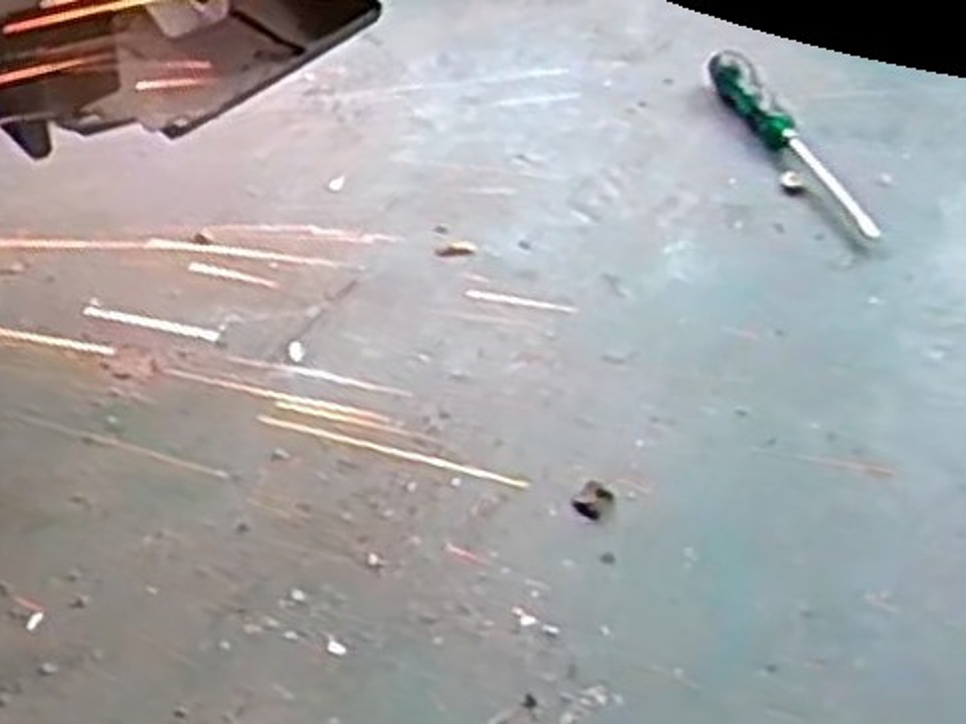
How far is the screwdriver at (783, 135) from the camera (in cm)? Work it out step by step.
Edges: (719, 51), (867, 241)
True size across the view: about 20.3 cm
Apparent size = sqrt((867 - 719)^2 + (241 - 51)^2) = 241 px
Focal length: about 1400 px
Distance from the camera = focal length * true size / apparent size = 1400 * 20.3 / 241 = 117.9 cm
